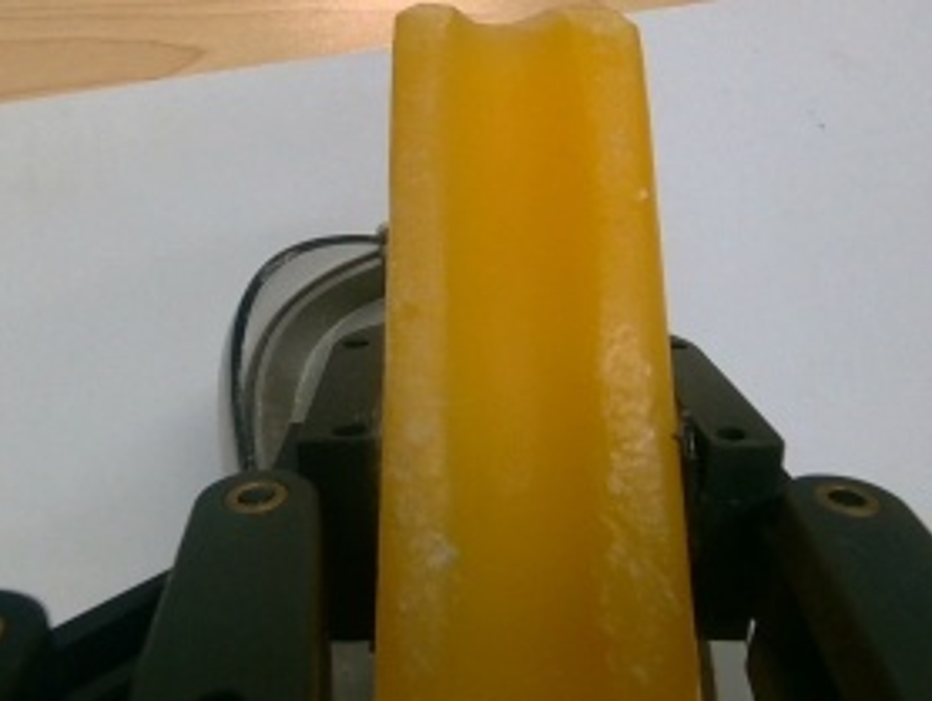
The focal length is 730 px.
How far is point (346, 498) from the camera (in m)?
0.08
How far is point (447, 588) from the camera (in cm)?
7.4
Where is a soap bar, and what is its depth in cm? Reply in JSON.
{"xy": [538, 655], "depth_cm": 7.2}
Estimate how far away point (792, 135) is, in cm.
22.8
